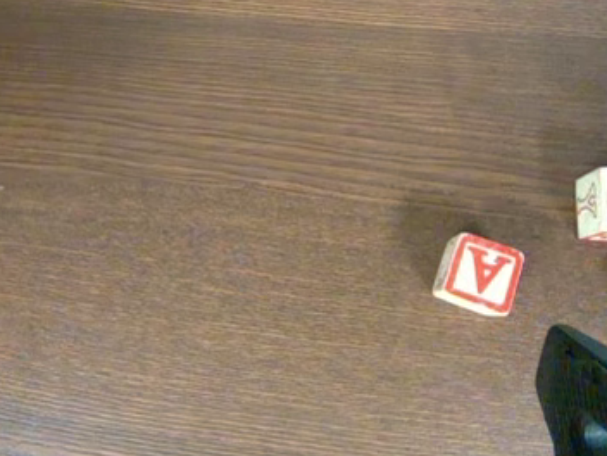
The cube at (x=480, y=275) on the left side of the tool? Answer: No
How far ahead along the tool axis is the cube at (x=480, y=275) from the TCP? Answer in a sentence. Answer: Ignoring sideways offset, the cube at (x=480, y=275) is ahead of the fingertips along the gripper's pointing direction by 13.7 cm.
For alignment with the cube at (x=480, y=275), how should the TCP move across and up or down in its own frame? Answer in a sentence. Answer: The in-plane displacement from the gripper axis to the cube at (x=480, y=275) amounts to 9.8 cm to the right and 8.7 cm down.
